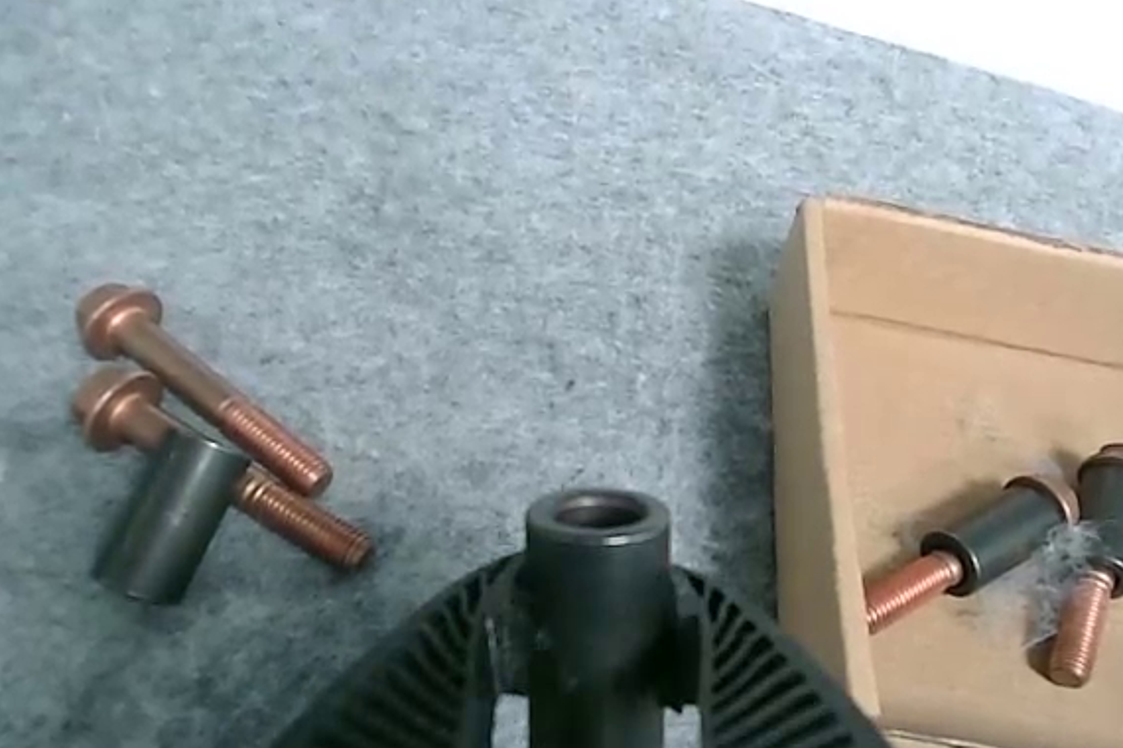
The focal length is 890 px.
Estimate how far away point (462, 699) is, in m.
0.095
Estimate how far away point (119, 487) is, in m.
0.197
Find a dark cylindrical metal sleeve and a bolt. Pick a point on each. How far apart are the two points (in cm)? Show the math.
Dark cylindrical metal sleeve: pixel (154, 550), depth: about 17.7 cm
Bolt: pixel (119, 315), depth: about 21.1 cm
Gap across the image: about 5.7 cm
Depth gap = 21.1 - 17.7 = 3.4 cm
Straight-line distance = sqrt(gap across the image^2 + depth gap^2) = sqrt(5.7^2 + 3.4^2) = 6.6 cm
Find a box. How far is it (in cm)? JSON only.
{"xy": [954, 355], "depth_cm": 28.0}
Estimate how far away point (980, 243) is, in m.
0.258
